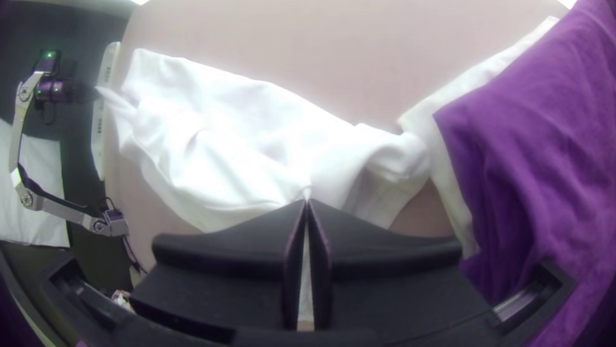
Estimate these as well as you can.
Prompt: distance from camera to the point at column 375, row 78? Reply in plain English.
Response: Roughly 6.9 inches from the viewpoint.

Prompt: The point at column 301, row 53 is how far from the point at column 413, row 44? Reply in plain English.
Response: Roughly 4.2 inches in a straight line.

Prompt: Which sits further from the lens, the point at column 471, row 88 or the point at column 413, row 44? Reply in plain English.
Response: The point at column 413, row 44 is further.

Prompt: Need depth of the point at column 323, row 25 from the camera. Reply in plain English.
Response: 7.6 inches, roughly.

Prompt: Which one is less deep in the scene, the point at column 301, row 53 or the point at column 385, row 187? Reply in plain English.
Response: the point at column 385, row 187

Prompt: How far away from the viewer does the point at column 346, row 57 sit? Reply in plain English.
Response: I'd say 7.3 inches.

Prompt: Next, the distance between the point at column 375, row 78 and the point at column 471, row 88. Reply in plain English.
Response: Straight line: 3.2 inches.

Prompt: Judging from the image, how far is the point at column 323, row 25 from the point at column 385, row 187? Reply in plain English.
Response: Roughly 6.3 inches in a straight line.

